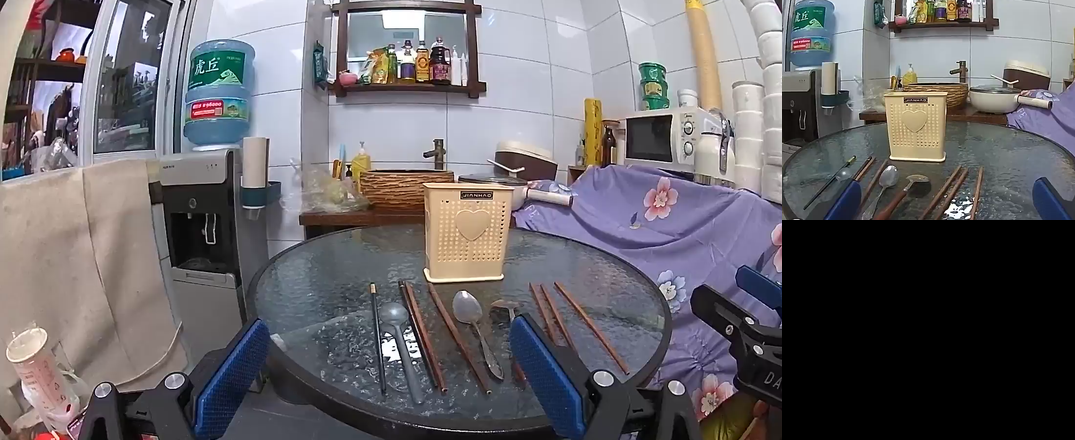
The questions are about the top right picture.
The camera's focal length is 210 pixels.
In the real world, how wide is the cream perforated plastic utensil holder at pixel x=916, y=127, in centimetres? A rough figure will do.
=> 13
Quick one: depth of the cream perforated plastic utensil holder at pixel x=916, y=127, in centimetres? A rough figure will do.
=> 48
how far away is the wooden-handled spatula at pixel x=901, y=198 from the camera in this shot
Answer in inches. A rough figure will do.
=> 12
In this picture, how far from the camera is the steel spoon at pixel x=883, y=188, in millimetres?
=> 360
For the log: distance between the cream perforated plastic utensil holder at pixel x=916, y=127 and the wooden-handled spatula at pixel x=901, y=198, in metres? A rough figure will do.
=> 0.19
